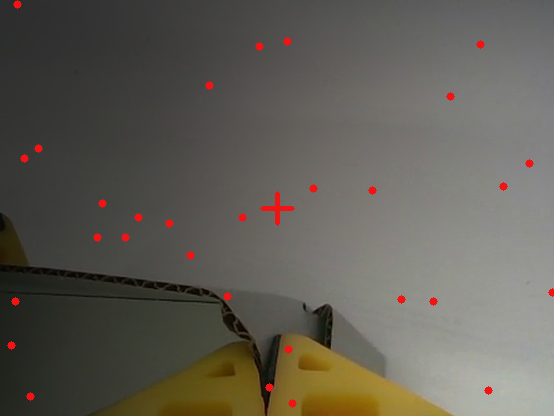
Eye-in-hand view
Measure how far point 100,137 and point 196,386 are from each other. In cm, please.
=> 25.8 cm
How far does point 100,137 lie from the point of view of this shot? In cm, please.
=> 30.3 cm
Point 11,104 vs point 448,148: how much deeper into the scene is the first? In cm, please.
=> 11.6 cm
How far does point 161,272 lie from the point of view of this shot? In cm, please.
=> 25.5 cm
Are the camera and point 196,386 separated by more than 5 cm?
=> yes
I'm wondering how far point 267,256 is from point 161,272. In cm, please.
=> 5.9 cm
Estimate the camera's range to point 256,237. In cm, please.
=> 24.4 cm
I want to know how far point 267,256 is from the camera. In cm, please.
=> 23.9 cm
